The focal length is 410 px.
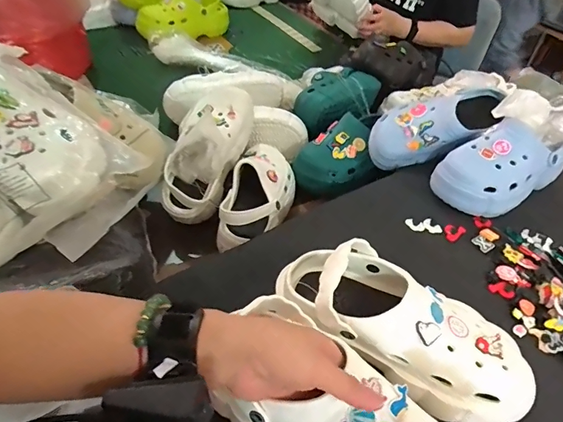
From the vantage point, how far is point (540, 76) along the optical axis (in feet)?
3.94

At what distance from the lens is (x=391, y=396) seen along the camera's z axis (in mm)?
348

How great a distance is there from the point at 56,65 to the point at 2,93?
0.55 metres

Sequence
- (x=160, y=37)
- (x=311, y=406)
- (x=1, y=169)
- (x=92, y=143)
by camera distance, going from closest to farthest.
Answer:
(x=311, y=406), (x=1, y=169), (x=92, y=143), (x=160, y=37)

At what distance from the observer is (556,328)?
487 millimetres

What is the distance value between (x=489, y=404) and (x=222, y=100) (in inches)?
22.82

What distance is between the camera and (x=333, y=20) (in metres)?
1.20

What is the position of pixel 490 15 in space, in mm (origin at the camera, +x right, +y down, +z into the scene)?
(698, -653, 1337)

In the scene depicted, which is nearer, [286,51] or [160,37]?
[160,37]

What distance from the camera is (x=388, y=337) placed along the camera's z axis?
1.265 feet

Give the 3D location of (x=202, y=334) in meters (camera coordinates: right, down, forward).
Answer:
(-0.059, 0.093, 0.307)

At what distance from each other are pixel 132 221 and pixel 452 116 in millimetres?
532

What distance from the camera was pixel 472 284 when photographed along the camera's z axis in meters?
0.54

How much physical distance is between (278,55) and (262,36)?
0.263 feet

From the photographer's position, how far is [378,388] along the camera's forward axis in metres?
0.35

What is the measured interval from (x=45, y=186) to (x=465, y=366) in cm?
48.0

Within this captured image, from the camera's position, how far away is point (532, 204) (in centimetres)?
65.8

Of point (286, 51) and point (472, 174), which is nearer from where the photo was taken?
point (472, 174)

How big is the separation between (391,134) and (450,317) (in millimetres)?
380

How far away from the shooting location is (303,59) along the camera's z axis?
123.1cm

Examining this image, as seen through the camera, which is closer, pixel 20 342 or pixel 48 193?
pixel 20 342

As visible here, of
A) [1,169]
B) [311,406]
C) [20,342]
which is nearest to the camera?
[20,342]

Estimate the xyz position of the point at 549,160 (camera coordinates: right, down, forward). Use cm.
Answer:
(41.9, -7.8, 62.2)
